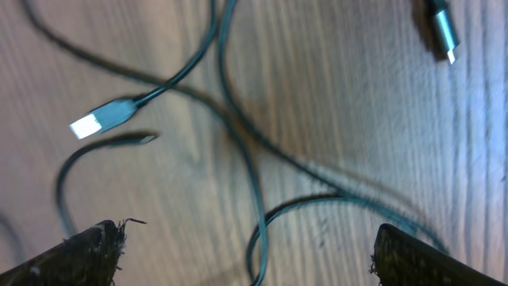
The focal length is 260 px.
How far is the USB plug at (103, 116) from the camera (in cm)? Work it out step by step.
Real size: about 1.6 cm
Edge pixels: (99, 107), (109, 129)
Size in pixels = sqrt((109 - 99)^2 + (129 - 107)^2) = 24 px
Depth = focal length * real size / size in pixels = 260 * 1.6 / 24 = 17.3 cm
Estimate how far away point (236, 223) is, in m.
0.189
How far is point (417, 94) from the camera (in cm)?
14.8
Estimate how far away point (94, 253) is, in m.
0.076
